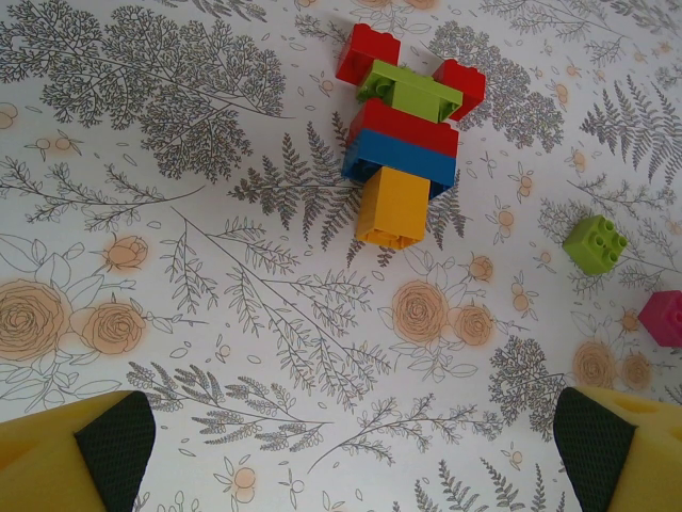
Q: Ignoring the half of the frame that the green brick near <595, 245> is in, which half remains to look at, left or right?
A: left
Q: Should a rope on the green brick near <595, 245> be pulled rightwards to centre it in the frame?
A: no
